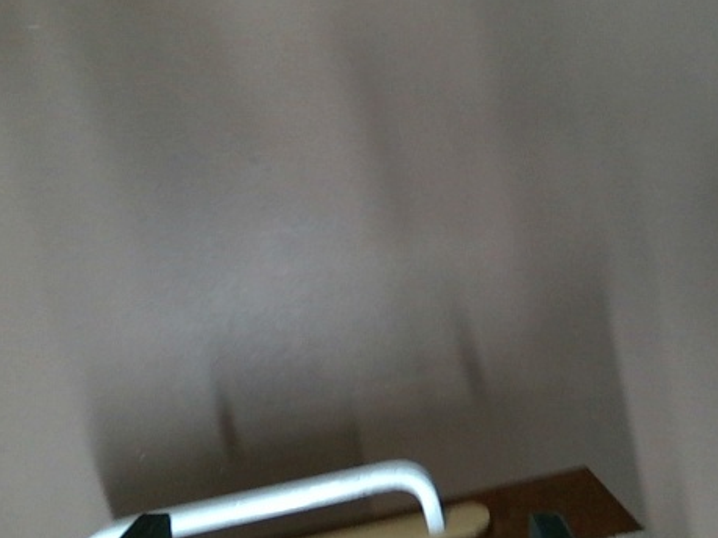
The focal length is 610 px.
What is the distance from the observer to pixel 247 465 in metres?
0.409

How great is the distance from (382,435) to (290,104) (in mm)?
224

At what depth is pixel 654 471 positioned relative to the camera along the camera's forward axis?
0.399 meters

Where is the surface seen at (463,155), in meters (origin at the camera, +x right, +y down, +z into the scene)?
(0.067, -0.072, 0.387)

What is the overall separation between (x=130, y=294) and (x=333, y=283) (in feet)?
0.437

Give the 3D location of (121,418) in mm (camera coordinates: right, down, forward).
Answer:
(-160, 101, 410)

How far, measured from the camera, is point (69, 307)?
405 millimetres

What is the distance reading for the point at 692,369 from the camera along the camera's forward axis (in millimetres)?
392

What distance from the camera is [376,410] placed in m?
0.403

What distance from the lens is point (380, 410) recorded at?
0.403 metres

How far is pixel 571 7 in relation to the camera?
1.235ft

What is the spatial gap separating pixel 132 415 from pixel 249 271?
0.417ft

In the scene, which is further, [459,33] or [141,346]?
[141,346]

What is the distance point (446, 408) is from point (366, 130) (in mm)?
189

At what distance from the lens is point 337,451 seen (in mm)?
406

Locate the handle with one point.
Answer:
(260, 510)
